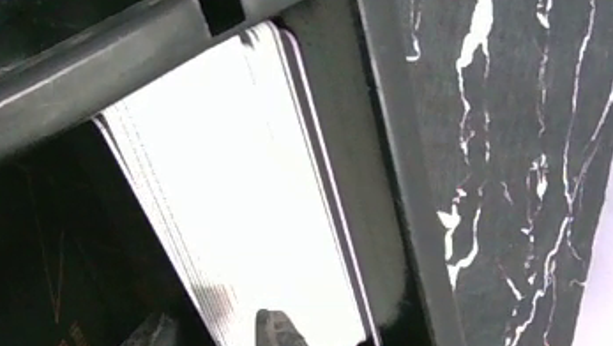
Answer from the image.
How far does the camera sit from point (228,78)? Answer: 5.2 in
Give me the depth of point (161,216). Answer: 5.1 in
Work out how far point (576,297) is from point (361,7). Answer: 10.9 in
Which one's nearer, point (525,80) or point (361,7)? Answer: point (361,7)
Can you tell how far point (405,6) is from the camera? Answer: 9.9 in
